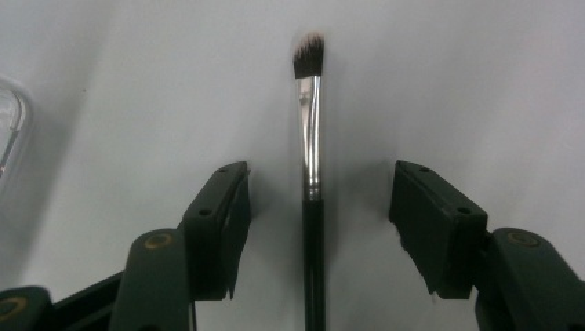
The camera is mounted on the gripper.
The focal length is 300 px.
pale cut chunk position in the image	not in view
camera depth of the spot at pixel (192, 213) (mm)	64
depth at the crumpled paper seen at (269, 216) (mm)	no crumpled paper in view
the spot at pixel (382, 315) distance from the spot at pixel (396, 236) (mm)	31
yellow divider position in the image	no yellow divider in view
